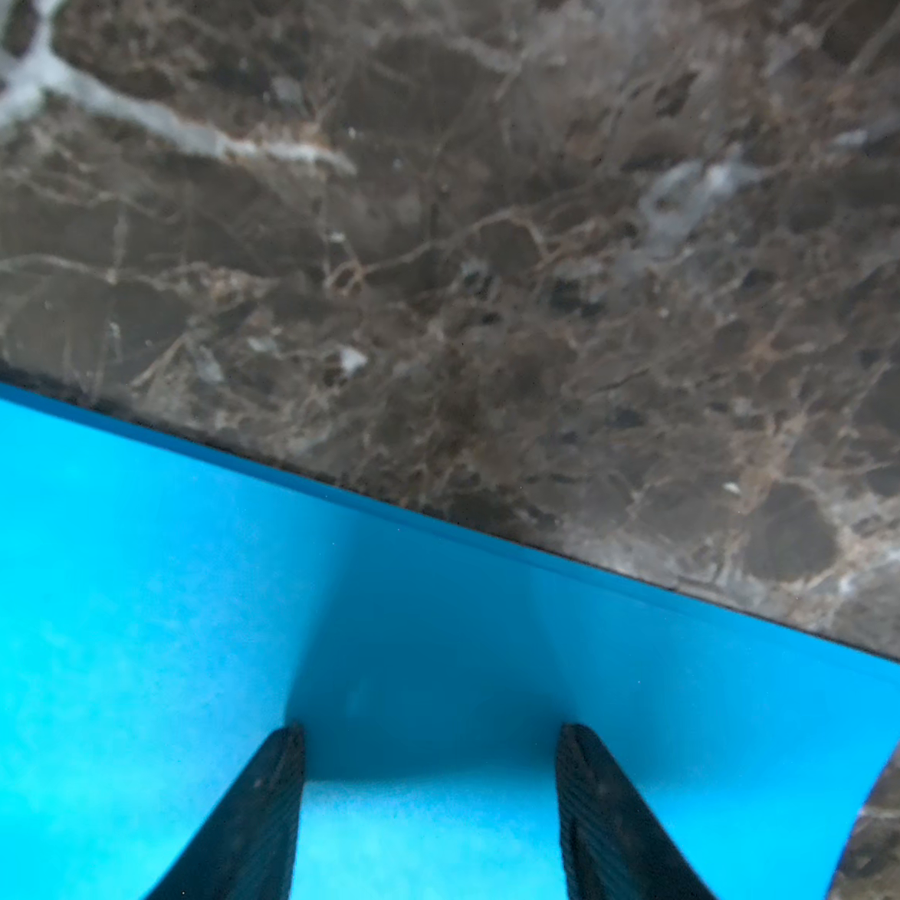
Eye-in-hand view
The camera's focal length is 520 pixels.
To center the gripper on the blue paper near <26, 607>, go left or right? Left
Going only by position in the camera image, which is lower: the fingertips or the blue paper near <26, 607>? The fingertips
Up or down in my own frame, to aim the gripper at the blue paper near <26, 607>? Up
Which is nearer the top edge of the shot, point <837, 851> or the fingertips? The fingertips
